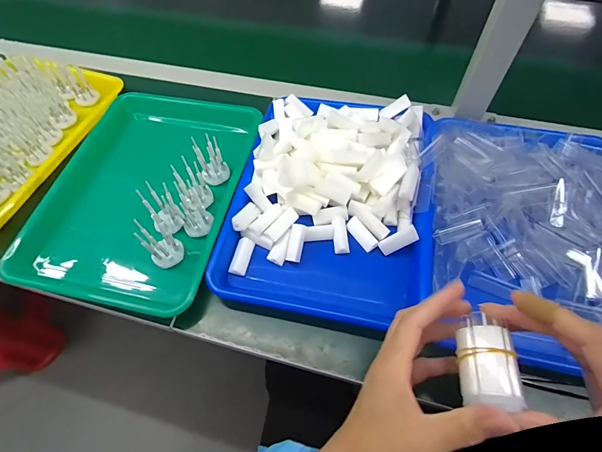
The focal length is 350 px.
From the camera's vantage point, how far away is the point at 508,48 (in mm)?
424

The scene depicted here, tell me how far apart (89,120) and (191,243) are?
0.290 m

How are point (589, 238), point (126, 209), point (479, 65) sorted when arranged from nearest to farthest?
point (589, 238)
point (479, 65)
point (126, 209)

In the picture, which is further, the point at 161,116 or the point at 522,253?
the point at 161,116

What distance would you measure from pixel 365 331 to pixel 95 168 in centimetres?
44.1

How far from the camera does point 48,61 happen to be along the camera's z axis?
58.0 centimetres

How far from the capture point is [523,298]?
0.782ft

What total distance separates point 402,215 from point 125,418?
3.426 ft

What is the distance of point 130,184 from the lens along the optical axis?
0.525 m

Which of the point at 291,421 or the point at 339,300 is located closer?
the point at 339,300

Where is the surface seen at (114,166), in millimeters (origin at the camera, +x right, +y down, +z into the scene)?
(-279, -89, 520)

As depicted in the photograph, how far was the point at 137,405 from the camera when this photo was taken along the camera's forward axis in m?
1.044

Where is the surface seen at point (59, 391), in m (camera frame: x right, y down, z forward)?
(-0.717, 0.493, 1.031)

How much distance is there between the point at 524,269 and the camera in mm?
396

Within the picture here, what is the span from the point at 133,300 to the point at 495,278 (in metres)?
0.422

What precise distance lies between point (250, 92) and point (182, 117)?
0.126m

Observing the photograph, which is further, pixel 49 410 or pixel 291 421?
pixel 49 410

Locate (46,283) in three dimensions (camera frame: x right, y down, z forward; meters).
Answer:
(-0.306, 0.069, 0.417)

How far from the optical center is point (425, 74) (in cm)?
84.5

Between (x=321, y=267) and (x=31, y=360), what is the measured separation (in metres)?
1.048

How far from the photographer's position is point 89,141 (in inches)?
20.51

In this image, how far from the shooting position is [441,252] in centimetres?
41.1

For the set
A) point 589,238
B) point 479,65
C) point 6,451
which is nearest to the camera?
point 589,238
